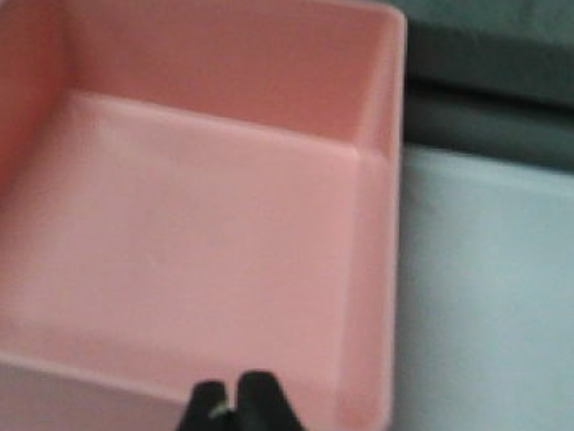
[INFO] the spot at pixel (490, 157) camera distance: 60cm
[INFO] camera depth of the spot at pixel (484, 294): 49cm
[INFO] closer one (the spot at pixel (540, 86), the spot at pixel (380, 222)): The spot at pixel (380, 222)
[INFO] the spot at pixel (207, 233) distance from viewpoint: 49cm
[INFO] viewer distance to the spot at pixel (368, 154): 53cm
[INFO] d(the spot at pixel (324, 37), the spot at pixel (368, 154)): 8cm
